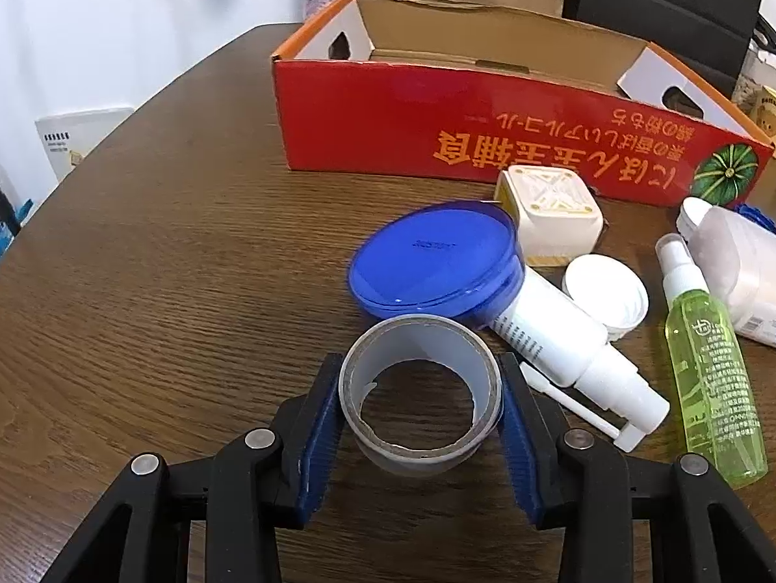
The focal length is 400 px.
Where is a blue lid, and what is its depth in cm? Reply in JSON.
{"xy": [452, 261], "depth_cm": 14.0}
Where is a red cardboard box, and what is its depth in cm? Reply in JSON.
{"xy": [387, 84], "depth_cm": 18.1}
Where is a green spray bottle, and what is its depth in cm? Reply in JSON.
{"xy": [719, 414], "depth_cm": 10.6}
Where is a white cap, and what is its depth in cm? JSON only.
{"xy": [682, 276], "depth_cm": 15.5}
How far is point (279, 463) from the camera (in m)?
0.07
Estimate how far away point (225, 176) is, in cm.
21.9
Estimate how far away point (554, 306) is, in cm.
13.6
